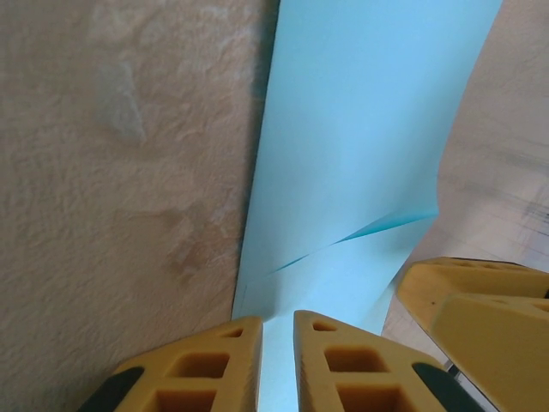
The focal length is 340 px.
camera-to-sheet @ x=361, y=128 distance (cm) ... 8.9
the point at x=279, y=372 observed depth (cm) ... 11.2
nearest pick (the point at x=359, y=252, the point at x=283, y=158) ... point at x=283, y=158
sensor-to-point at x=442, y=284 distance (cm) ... 13.7
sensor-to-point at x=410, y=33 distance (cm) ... 8.7
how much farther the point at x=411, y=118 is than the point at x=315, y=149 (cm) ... 2.4
